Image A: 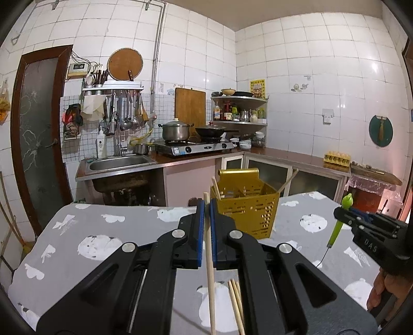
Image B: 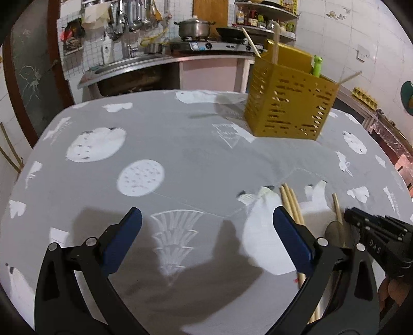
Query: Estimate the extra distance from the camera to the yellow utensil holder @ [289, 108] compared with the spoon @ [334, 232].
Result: 9.0cm
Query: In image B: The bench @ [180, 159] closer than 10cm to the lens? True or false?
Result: false
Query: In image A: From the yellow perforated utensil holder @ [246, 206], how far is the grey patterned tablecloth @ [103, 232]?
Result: 37.2cm
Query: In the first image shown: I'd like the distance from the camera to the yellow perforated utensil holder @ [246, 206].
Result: 32.7cm
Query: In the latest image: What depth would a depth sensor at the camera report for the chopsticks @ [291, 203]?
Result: 17.2cm
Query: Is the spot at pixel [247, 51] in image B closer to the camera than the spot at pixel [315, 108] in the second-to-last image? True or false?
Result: true
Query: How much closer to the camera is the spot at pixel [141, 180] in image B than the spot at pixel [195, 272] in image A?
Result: 7.5cm
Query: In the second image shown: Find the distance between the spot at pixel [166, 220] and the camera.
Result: 15.4cm
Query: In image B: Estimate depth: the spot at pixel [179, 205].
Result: 16.7cm
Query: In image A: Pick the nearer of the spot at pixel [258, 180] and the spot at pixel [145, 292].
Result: the spot at pixel [145, 292]
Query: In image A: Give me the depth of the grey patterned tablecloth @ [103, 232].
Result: 33.2cm
